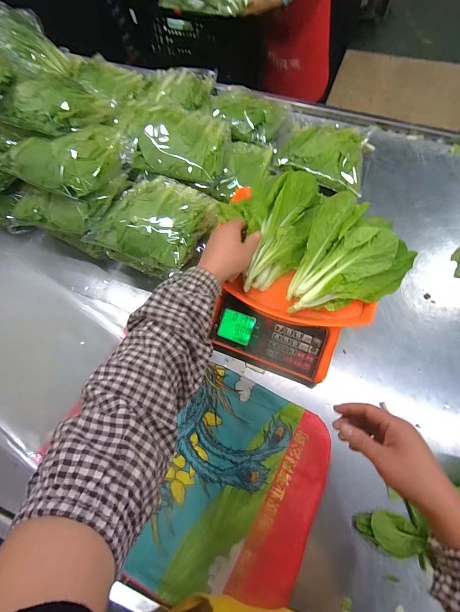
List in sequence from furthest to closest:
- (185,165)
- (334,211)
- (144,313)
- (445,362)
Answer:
1. (185,165)
2. (445,362)
3. (334,211)
4. (144,313)

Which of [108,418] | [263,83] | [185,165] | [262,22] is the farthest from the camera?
[263,83]

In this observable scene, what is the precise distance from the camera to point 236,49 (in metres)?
1.129

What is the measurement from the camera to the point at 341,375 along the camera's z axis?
21.59 inches

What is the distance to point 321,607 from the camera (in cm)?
42.6

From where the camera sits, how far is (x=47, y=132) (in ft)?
1.842

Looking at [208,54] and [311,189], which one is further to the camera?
[208,54]

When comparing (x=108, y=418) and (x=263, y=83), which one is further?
(x=263, y=83)

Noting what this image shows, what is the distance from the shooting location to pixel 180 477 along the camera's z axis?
488mm

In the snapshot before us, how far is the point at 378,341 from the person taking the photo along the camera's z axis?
0.576 metres

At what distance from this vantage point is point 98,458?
238 millimetres

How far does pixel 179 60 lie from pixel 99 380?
55.30 inches

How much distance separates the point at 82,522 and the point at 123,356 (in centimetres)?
14.9

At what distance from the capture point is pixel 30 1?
0.933 metres

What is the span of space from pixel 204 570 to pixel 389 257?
1.777ft

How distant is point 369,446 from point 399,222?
54.8cm

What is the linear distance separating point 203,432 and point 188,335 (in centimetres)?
24.7

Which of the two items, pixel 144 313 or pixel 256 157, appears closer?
pixel 144 313

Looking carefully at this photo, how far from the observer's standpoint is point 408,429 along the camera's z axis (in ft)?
1.084

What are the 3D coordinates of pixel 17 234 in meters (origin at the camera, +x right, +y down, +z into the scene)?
(-0.492, -0.165, 0.691)

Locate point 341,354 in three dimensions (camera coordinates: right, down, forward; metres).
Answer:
(0.210, 0.092, 0.563)

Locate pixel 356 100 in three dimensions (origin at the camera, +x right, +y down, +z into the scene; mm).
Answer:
(842, -1366, 1980)

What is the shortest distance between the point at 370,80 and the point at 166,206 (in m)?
2.297
